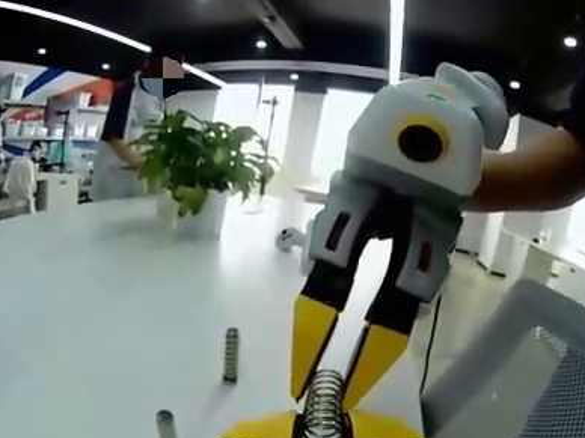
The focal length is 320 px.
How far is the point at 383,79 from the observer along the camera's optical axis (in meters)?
4.73

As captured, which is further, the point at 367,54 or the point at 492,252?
the point at 367,54

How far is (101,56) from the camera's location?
4.25 meters

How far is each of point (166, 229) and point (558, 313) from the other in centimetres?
89.3

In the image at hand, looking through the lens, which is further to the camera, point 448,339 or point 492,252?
point 492,252

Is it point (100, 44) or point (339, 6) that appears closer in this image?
point (339, 6)

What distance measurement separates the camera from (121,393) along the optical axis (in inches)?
8.97

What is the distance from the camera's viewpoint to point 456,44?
10.886ft

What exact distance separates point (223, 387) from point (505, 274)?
4.52 metres

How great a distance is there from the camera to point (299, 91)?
5326mm

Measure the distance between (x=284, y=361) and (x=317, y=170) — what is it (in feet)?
16.52

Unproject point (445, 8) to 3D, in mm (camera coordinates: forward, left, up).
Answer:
(2684, -1566, 2436)

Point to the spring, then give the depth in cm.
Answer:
(323, 413), 10.6 cm

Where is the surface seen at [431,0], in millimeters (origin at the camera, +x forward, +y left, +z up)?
(2648, -1391, 2469)

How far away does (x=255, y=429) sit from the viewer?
0.08 meters

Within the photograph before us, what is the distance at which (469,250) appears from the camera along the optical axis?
182.76 inches

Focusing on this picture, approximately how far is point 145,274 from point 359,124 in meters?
0.48

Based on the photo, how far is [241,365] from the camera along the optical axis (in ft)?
1.02
